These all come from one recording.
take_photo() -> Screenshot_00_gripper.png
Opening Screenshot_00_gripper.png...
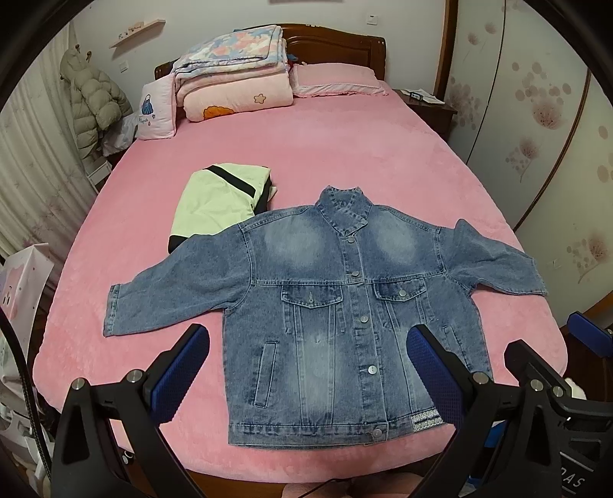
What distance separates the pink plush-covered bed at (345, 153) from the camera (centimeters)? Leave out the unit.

80.6

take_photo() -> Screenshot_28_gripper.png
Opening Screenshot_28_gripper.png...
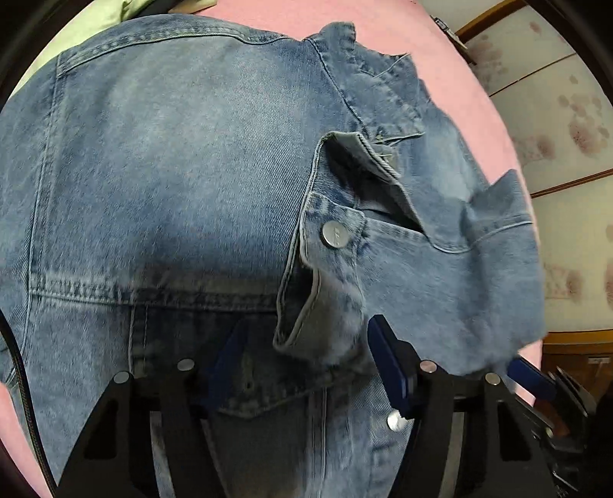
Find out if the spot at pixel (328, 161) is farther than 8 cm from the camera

yes

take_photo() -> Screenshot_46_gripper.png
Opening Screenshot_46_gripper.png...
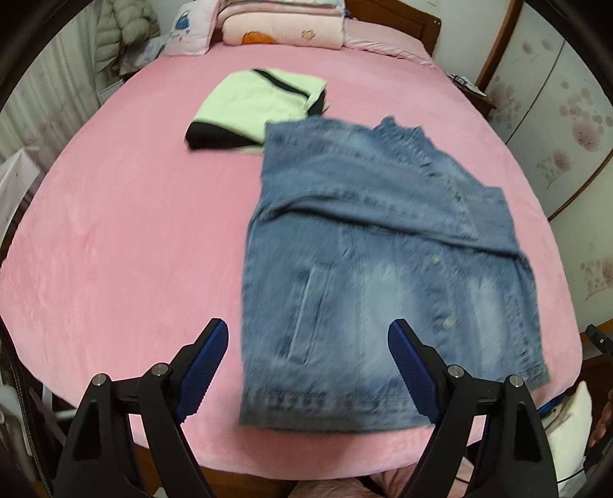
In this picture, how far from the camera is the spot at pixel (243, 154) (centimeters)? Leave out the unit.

40.5

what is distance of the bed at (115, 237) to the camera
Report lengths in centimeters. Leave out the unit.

30.6

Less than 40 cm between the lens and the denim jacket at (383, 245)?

yes

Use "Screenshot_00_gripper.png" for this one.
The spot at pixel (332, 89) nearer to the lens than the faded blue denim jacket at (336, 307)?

no

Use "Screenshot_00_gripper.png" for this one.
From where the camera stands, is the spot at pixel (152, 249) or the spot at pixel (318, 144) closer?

spot at pixel (152, 249)

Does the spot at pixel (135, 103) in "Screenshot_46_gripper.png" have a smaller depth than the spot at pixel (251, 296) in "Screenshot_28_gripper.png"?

no

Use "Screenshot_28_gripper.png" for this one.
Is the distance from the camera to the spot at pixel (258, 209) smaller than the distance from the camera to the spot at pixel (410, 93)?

yes

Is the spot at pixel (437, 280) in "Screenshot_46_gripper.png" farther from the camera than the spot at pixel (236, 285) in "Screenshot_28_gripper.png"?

yes

